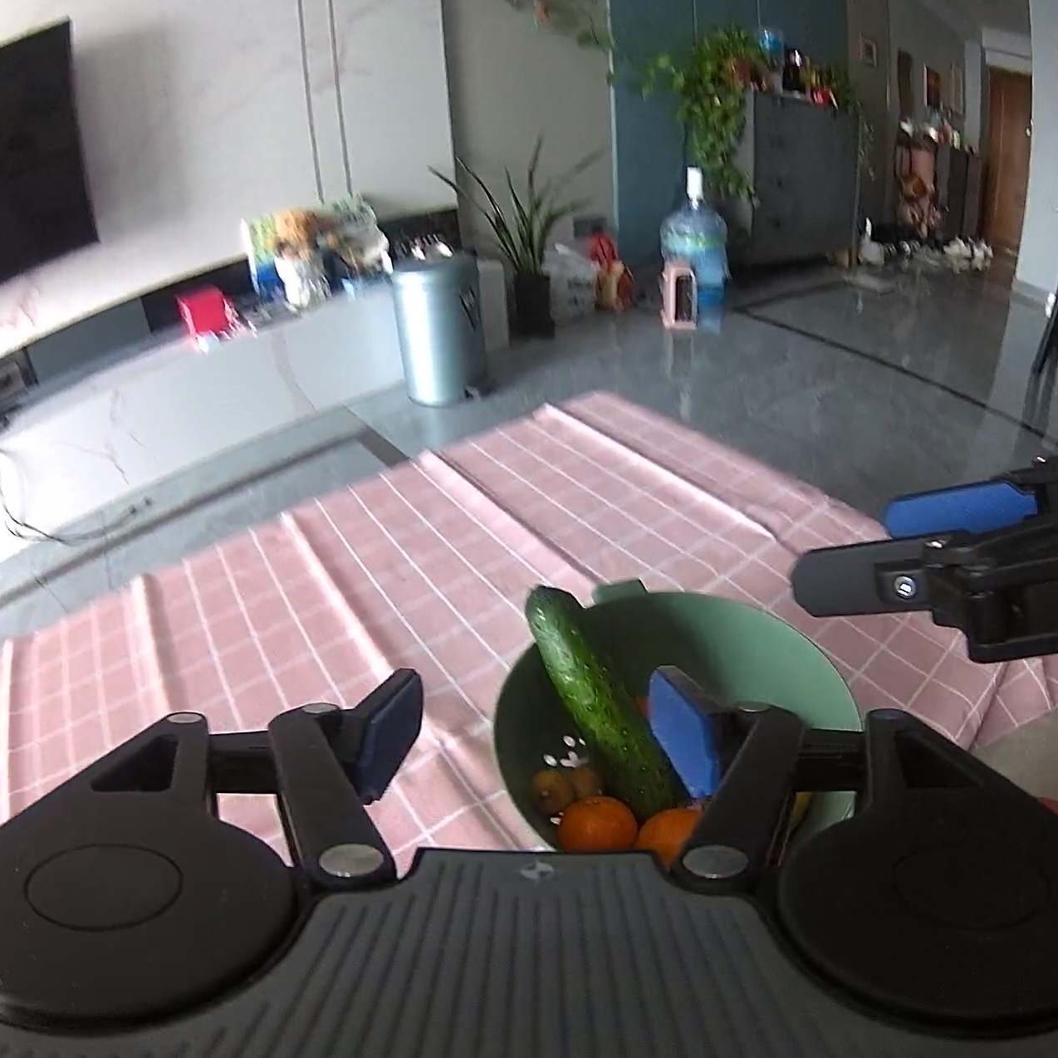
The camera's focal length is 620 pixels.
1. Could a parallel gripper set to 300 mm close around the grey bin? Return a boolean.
True
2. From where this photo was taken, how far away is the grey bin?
About 1581 mm
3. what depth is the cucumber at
About 319 mm
